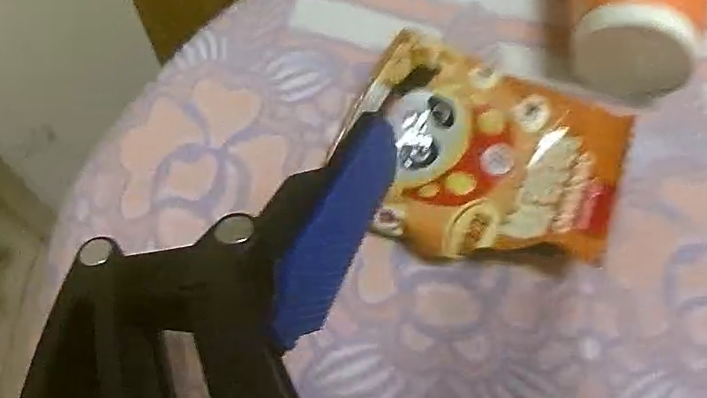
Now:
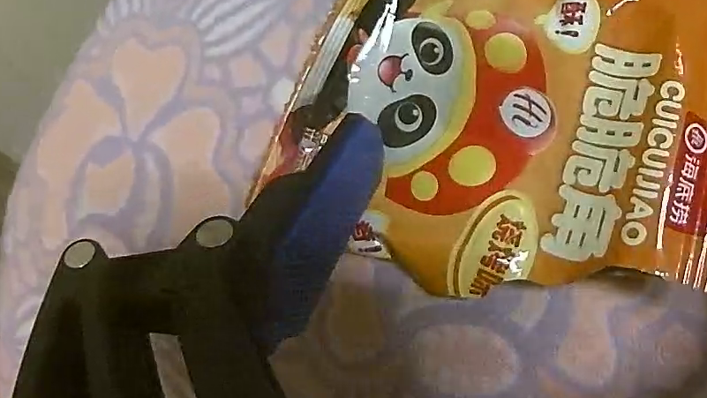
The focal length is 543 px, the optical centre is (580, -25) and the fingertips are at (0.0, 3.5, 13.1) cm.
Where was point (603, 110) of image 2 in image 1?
[544, 164]
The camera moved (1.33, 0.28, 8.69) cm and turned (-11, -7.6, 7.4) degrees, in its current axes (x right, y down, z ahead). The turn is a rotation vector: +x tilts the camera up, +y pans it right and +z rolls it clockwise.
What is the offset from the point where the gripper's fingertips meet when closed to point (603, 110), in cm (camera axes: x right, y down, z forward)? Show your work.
In image 1: (544, 164)
Lens distortion: too large to triangulate
Depth by eye ≈ 11.0 cm
Right of the camera = (x - centre x) × depth / focal length = (603 - 580) × 11.0 / 543 = 0.5 cm
Down from the camera = (y - centre y) × depth / focal length = (110 - (-25)) × 11.0 / 543 = 2.7 cm
Offset = (right, down, depth) - fingertips = (0.5, 2.7, 11.0) - (0.0, 3.5, 13.1) = (0.5, -0.8, -2.1) cm
Between the fingers? maybe
